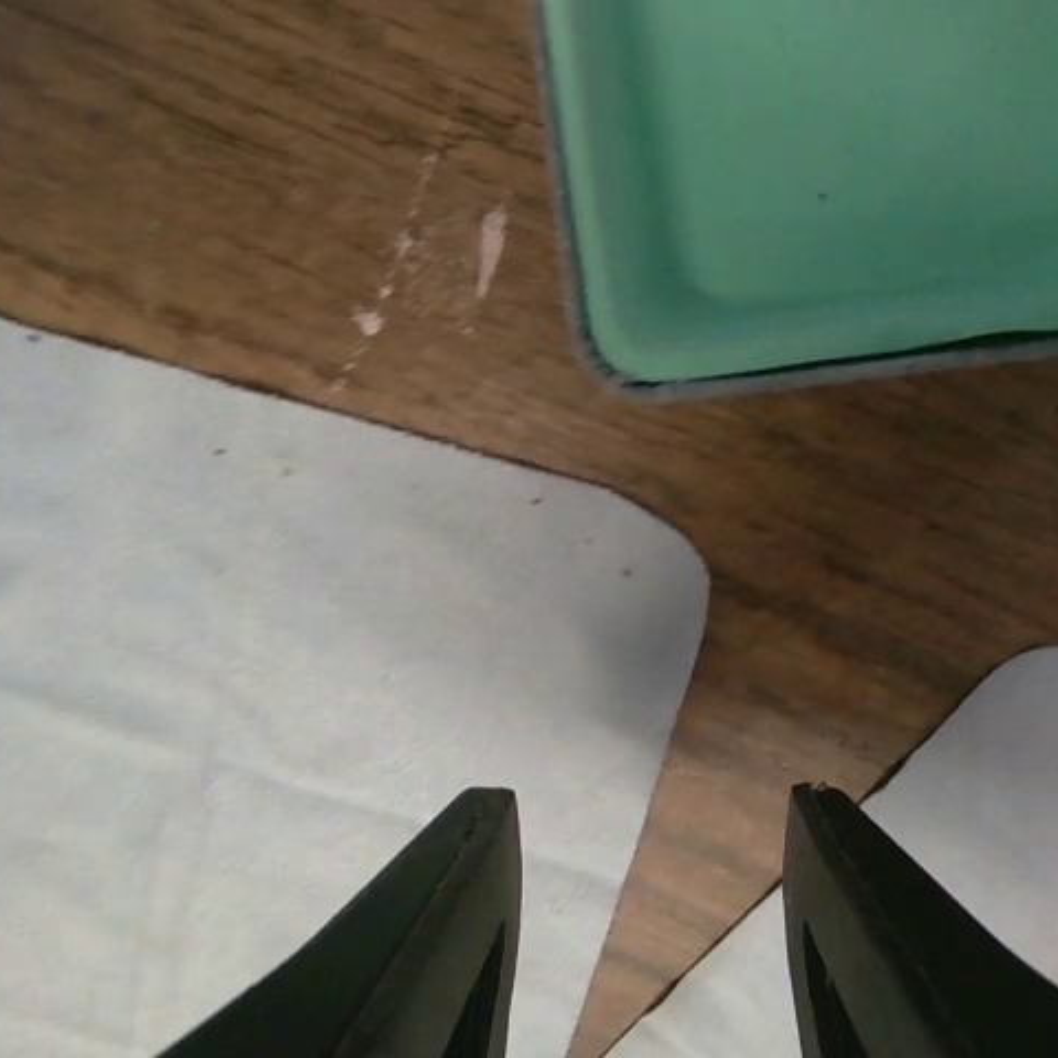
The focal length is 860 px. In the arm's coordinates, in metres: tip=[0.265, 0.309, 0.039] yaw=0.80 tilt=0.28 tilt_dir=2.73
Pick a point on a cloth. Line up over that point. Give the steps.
Cloth: at (247, 627)
Going straight down, the gripper lands at: (668, 750)
Gap right in the image ≈ -0.059 m
Gap up in the image ≈ 0.016 m
Image right, in the arm's axes = (cos(yaw), sin(yaw)) = (cos(0.80), sin(0.80)) = (0.697, 0.717)
Image up, in the arm's axes = (-sin(yaw), cos(yaw)) = (-0.717, 0.697)
Move = gap right × image right + gap up × image up = -0.059 × (0.697, 0.717) + 0.016 × (-0.717, 0.697) = (-0.053, -0.031) m
Target = tip + move = (0.265, 0.309) + (-0.053, -0.031) = (0.212, 0.278) m
Length of the move = √((-0.053)² + (-0.031)²) = 0.061 m
Lined up before the move (within 0.02 m)? 0.061 ≥ 0.02, so no
